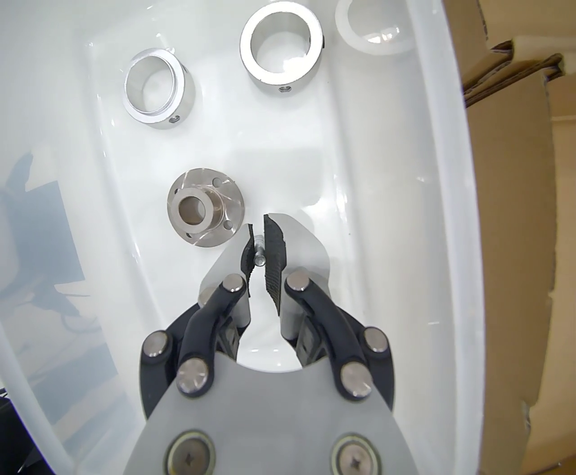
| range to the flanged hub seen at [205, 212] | 5.4 inches |
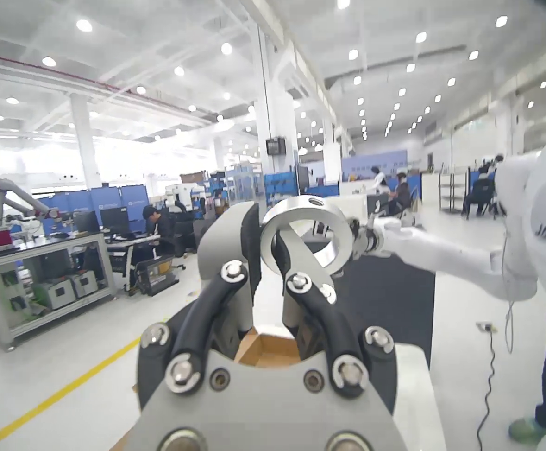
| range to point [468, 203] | 193.1 inches |
